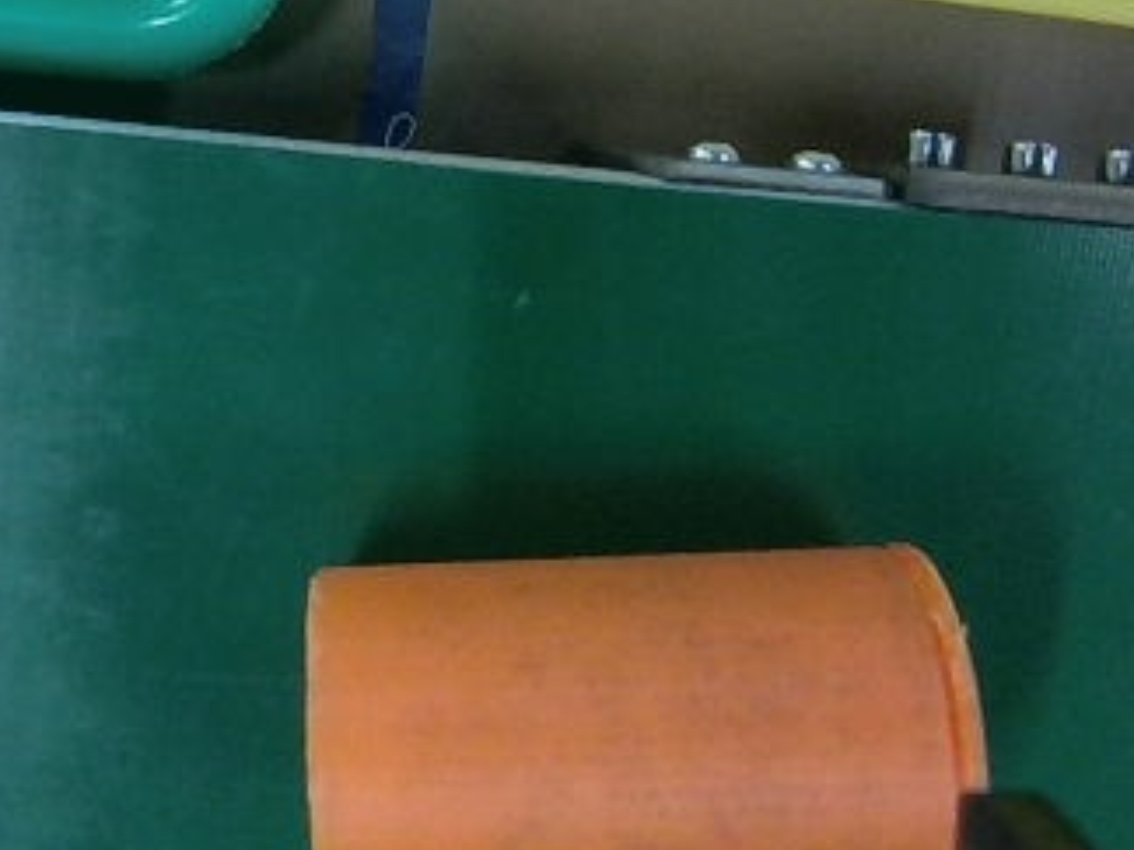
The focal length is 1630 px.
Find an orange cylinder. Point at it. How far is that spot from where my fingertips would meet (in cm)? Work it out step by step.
Where the fingertips would meet: pixel (448, 837), depth ≈ 16.0 cm
Orange cylinder: pixel (645, 732), depth ≈ 19.6 cm
Ahead = object depth - fingertip depth = 19.6 - 16.0 = 3.6 cm
Right of the fingertips ≈ 2.6 cm
Down from the fingertips ≈ 0.0 cm
Total distance = √(ahead² + right² + down²) = √(3.6² + 2.6² + 0.0²) = 4.4 cm
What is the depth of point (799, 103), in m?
0.29
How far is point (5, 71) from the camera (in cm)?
28.5
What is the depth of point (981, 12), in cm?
29.0
